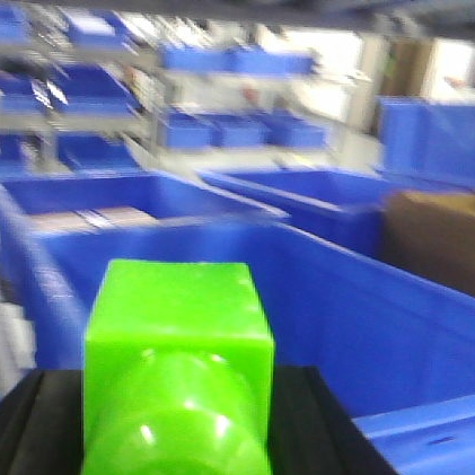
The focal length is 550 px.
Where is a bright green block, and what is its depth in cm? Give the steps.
Position in the image: (179, 343)
Endpoints: (85, 400), (269, 403)
Apparent size = √((269 - 85)² + (403 - 400)²) = 184 px
Physical size ≈ 3.1 cm
Depth = focal length · physical size / apparent size = 550 · 3.1 / 184 = 9.3 cm
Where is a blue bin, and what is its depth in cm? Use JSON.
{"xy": [335, 217], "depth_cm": 78.9}
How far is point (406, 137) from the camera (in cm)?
111.8
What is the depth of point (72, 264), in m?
0.613
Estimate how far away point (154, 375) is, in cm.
8.8
